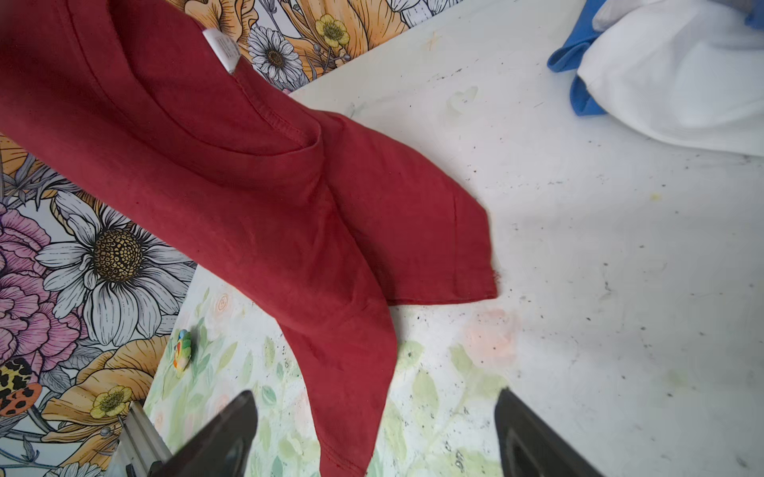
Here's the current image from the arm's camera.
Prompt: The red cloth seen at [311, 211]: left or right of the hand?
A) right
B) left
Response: B) left

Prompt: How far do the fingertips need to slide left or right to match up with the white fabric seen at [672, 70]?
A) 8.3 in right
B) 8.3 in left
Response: A) 8.3 in right

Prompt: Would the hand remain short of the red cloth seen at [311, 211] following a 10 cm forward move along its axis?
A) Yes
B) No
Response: A) Yes

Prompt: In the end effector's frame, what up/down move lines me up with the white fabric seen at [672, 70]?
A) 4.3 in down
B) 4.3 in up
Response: B) 4.3 in up

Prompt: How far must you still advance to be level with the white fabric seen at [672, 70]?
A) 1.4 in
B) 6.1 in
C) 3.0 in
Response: B) 6.1 in

